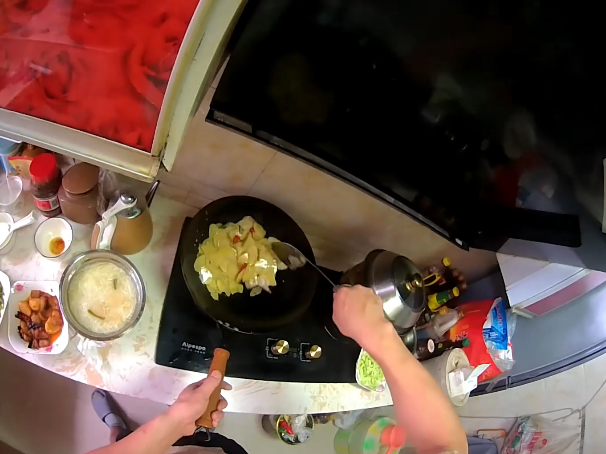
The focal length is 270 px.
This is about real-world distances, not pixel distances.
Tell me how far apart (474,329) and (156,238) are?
1.034 m

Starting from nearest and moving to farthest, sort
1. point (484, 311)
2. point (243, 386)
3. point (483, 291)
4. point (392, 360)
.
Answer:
1. point (392, 360)
2. point (243, 386)
3. point (484, 311)
4. point (483, 291)

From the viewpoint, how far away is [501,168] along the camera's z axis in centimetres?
78.4

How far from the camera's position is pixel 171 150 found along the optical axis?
0.206 m

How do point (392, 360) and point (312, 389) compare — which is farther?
point (312, 389)

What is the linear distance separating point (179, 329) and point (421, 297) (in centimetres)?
63.0

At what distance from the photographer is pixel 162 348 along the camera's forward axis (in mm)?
521

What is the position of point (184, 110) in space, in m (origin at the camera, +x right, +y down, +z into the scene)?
(-0.086, -0.087, 0.176)

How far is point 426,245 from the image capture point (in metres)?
0.964

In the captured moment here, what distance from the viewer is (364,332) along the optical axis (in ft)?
1.214

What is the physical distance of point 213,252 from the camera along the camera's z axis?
0.611m

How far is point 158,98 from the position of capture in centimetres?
15.0

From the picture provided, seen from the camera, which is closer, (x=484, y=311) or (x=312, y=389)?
(x=312, y=389)

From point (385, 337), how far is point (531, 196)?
775 millimetres

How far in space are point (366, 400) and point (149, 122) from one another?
88.7 cm

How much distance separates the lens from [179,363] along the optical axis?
521 mm

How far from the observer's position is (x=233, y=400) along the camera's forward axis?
550 millimetres

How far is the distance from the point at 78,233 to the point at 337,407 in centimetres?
87.5

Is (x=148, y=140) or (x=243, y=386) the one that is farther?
(x=243, y=386)

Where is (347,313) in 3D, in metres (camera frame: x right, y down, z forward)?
(0.068, 0.132, 0.401)

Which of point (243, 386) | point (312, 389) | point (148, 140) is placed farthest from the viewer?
point (312, 389)

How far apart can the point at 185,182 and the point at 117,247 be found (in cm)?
25.9

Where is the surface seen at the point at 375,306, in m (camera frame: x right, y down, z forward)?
(0.114, 0.123, 0.407)
